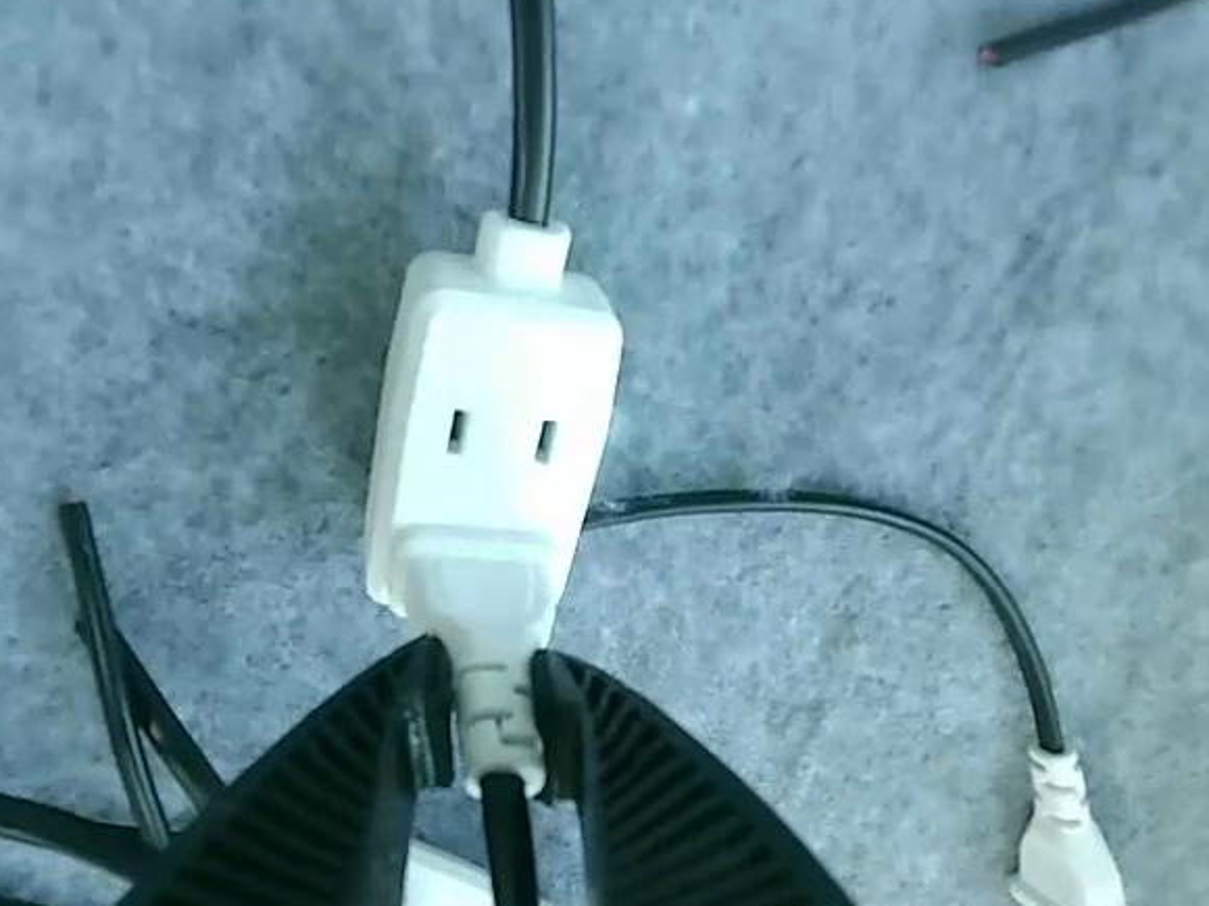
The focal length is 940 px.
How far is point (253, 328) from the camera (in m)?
0.129
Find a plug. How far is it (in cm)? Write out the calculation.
Location: (1068, 882)
Edge pixels: (1020, 869), (1103, 836)
Apparent size = √((1103 − 1020)² + (869 − 836)²) = 89 px
True size ≈ 1.7 cm
Depth = focal length × true size ÷ apparent size = 940 × 1.7 ÷ 89 = 18.0 cm
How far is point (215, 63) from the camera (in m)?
0.117
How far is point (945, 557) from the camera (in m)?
0.162
